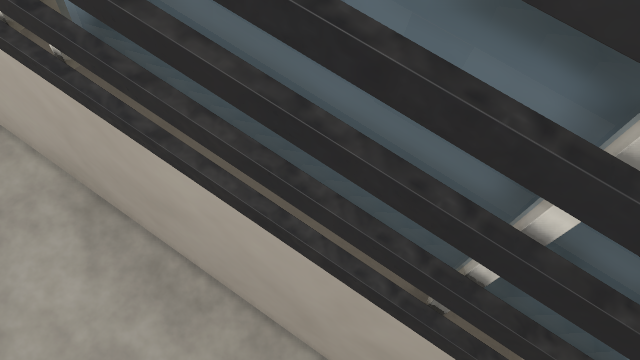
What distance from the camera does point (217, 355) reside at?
6.241 ft

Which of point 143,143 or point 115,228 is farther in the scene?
point 115,228

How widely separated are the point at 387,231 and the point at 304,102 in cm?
28.7

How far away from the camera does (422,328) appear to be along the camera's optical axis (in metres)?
1.03

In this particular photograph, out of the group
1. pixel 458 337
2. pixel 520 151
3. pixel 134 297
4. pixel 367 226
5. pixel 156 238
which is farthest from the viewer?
pixel 156 238

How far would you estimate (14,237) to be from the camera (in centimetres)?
201.2

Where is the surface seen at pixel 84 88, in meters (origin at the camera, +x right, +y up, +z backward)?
(-0.556, 0.216, -1.172)

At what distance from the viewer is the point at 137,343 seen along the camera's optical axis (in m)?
1.88

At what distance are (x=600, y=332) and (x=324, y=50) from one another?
53.4 cm

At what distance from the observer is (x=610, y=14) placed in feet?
1.23

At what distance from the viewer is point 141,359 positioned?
1.86m

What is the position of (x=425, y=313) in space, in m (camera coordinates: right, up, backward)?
(0.218, -0.275, -1.023)

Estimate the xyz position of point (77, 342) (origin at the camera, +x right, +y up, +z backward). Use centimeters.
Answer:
(-90.8, -60.8, -185.8)

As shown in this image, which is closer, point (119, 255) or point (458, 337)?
point (458, 337)

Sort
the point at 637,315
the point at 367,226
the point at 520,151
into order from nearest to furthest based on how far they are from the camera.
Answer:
the point at 520,151 < the point at 637,315 < the point at 367,226

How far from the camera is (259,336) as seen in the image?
1956 mm

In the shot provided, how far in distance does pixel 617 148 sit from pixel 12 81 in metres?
1.73

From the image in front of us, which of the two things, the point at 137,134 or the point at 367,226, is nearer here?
the point at 367,226

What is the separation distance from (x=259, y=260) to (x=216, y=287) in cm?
60.0

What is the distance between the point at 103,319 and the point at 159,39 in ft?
4.85

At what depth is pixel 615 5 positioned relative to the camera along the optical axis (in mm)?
367

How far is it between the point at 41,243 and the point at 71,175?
320mm

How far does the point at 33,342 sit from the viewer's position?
183.8 centimetres
